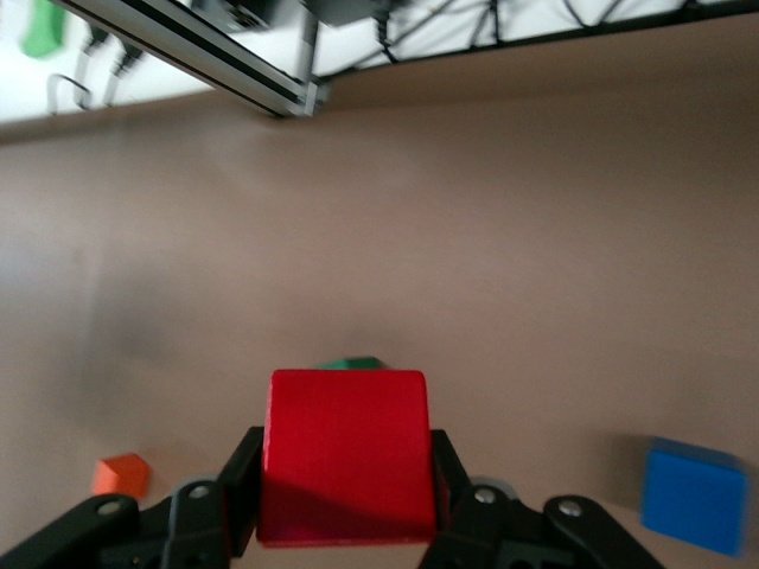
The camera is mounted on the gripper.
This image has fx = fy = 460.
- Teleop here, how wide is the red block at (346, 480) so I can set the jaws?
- 0.050 m
